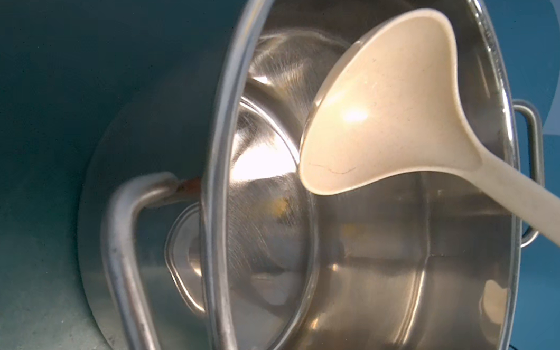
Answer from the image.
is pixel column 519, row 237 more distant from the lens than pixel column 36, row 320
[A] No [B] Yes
[B] Yes
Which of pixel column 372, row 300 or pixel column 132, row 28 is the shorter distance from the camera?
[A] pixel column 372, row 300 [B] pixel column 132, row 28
[B] pixel column 132, row 28
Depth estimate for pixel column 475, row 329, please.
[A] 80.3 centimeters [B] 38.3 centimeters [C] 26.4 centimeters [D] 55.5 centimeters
[C] 26.4 centimeters
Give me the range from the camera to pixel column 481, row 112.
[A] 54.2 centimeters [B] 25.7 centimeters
[B] 25.7 centimeters
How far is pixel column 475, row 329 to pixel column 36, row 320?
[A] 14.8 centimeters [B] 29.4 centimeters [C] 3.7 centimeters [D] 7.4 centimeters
[B] 29.4 centimeters
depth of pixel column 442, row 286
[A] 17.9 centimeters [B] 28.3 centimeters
[B] 28.3 centimeters
